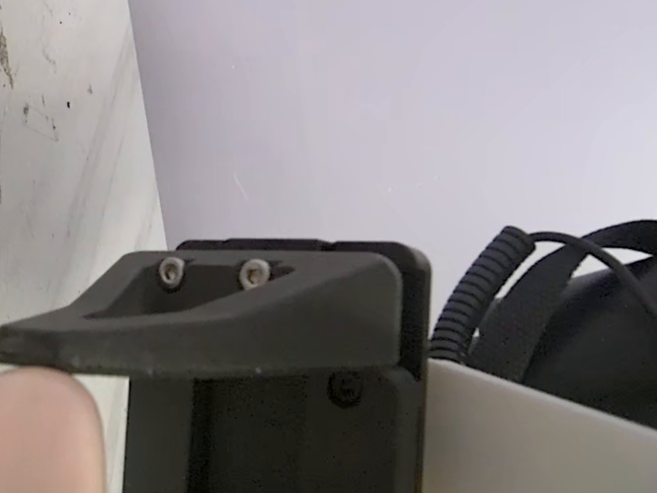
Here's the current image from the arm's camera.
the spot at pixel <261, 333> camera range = 12.2 centimeters
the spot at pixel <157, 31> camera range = 72.5 centimeters
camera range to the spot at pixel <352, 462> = 14.9 centimeters
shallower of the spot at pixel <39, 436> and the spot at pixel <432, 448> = the spot at pixel <39, 436>
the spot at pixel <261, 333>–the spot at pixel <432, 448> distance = 5.6 centimeters
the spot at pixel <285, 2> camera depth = 72.7 centimeters
